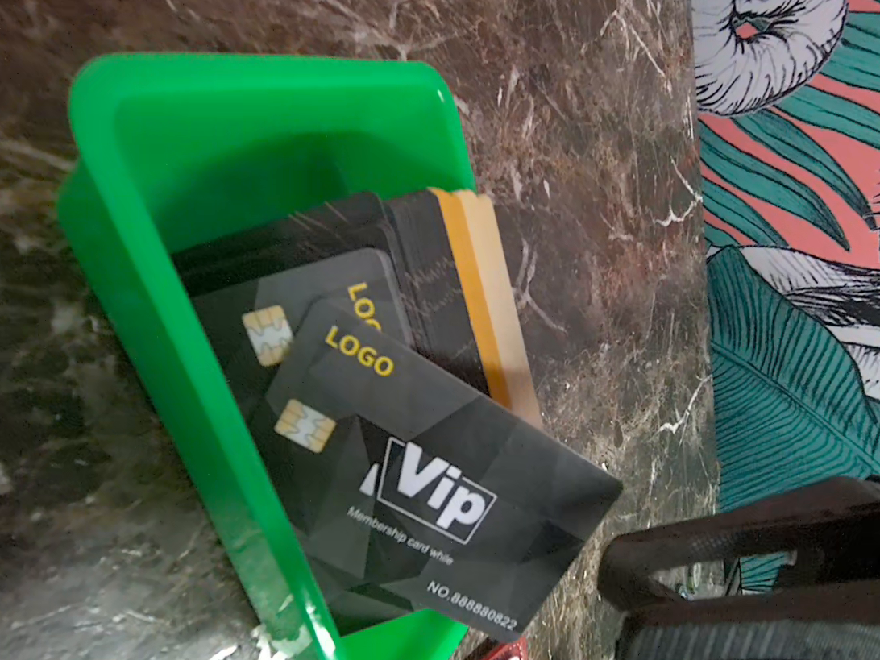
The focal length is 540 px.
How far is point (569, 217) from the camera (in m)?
0.300
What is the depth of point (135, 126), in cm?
8.9
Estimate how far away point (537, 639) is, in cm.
26.3
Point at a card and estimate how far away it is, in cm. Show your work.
Pixel: (442, 508)
Edge pixels: (256, 408), (549, 593)
Apparent size = sqrt((549 - 256)**2 + (593 - 408)**2) = 347 px
True size ~ 8.5 cm
Distance from the camera = focal length * true size / apparent size = 540 * 8.5 / 347 = 13.2 cm
